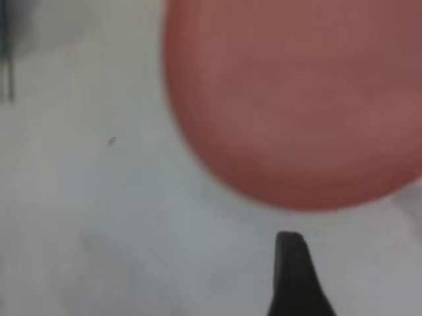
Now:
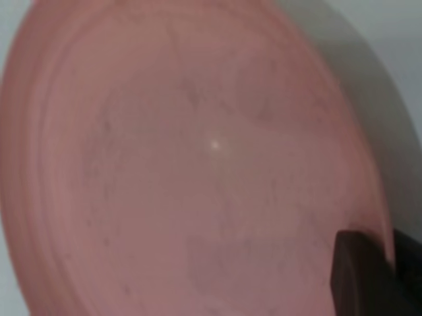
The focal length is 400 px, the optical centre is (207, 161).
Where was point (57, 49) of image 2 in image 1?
out of view
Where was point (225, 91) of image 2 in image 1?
out of view
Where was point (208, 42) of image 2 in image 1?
out of view
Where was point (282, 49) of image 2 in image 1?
out of view
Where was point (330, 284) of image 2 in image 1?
on the gripper
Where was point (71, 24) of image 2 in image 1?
out of view
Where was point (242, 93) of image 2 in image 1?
out of view
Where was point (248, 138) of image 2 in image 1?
out of view
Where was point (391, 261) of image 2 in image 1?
on the gripper
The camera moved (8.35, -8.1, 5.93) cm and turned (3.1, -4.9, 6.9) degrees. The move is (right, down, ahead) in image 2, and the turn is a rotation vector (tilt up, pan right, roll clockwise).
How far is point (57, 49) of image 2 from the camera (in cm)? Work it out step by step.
Match in image 1: out of view, so can't triangulate
Depth by eye ≈ 19.8 cm
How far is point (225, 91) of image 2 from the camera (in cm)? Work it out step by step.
Match in image 1: out of view, so can't triangulate
Depth by eye ≈ 14.7 cm
